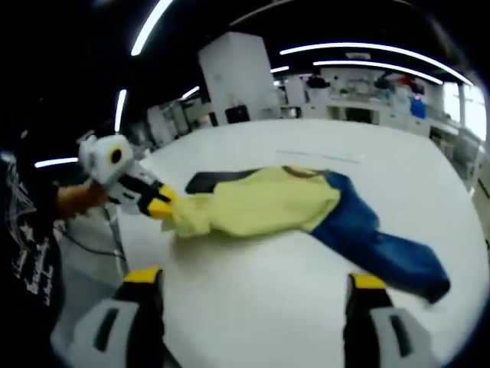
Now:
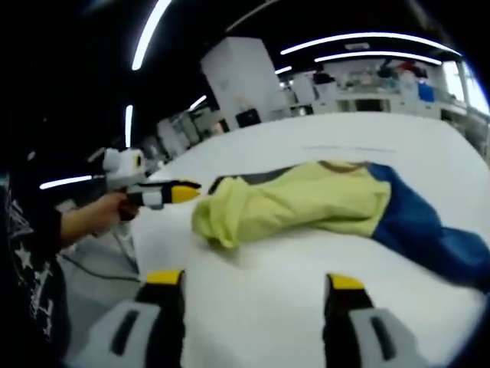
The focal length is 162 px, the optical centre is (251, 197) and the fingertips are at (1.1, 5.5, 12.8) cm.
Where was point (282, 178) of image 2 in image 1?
[249, 178]
